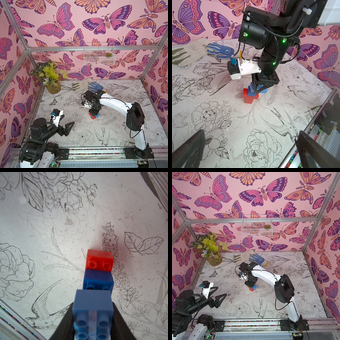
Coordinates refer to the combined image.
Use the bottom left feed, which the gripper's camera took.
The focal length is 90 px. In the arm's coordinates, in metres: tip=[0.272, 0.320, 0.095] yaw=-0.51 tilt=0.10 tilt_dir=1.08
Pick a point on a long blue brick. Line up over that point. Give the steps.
Long blue brick: at (98, 280)
Going straight down, the gripper lands at: (93, 308)
Gap right in the picture ≈ 0.006 m
Gap up in the picture ≈ 0.023 m
Picture right, in the arm's axes = (cos(yaw), sin(yaw)) = (cos(-0.51), sin(-0.51)) = (0.873, -0.488)
Picture up, in the arm's axes = (-sin(yaw), cos(yaw)) = (0.488, 0.873)
Move = gap right · picture right + gap up · picture up = 0.006 · (0.873, -0.488) + 0.023 · (0.488, 0.873) = (0.016, 0.017) m
Target = tip + move = (0.272, 0.320) + (0.016, 0.017) = (0.288, 0.337) m
Length of the move = √(0.016² + 0.017²) = 0.023 m
Lined up before moving (within 0.02 m)? 0.023 ≥ 0.02, so no
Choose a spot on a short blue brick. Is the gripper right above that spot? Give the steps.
Short blue brick: at (92, 303)
Going straight down, the gripper lands at: (93, 308)
Gap right in the picture ≈ 0.000 m
Gap up in the picture ≈ 0.019 m
Picture right, in the arm's axes = (cos(yaw), sin(yaw)) = (cos(-0.51), sin(-0.51)) = (0.873, -0.488)
Picture up, in the arm's axes = (-sin(yaw), cos(yaw)) = (0.488, 0.873)
Move = gap right · picture right + gap up · picture up = 0.000 · (0.873, -0.488) + 0.019 · (0.488, 0.873) = (0.009, 0.017) m
Target = tip + move = (0.272, 0.320) + (0.009, 0.017) = (0.281, 0.337) m
Length of the move = √(0.009² + 0.017²) = 0.019 m
Lined up (within 0.02 m)? 0.019 < 0.02, so yes
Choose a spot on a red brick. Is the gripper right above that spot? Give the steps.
Red brick: at (100, 260)
Going straight down, the gripper lands at: (93, 308)
Gap right in the picture ≈ 0.007 m
Gap up in the picture ≈ 0.036 m
Picture right, in the arm's axes = (cos(yaw), sin(yaw)) = (cos(-0.51), sin(-0.51)) = (0.873, -0.488)
Picture up, in the arm's axes = (-sin(yaw), cos(yaw)) = (0.488, 0.873)
Move = gap right · picture right + gap up · picture up = 0.007 · (0.873, -0.488) + 0.036 · (0.488, 0.873) = (0.024, 0.028) m
Target = tip + move = (0.272, 0.320) + (0.024, 0.028) = (0.296, 0.348) m
Length of the move = √(0.024² + 0.028²) = 0.037 m
Lined up (within 0.02 m)? 0.037 ≥ 0.02, so no
